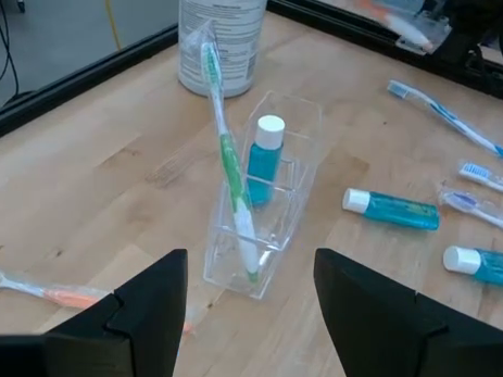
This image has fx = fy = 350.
### Out of the green-bristled toothbrush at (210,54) and the small blue tube at (498,267), which is closer to the end effector?
green-bristled toothbrush

### Relative to where the hand is now, is the white cap at (461,259) left or right?
right

### Distance from the jaw tips to the white cap at (461,259) along the approach axis? I need it in m. Just the number.
0.182

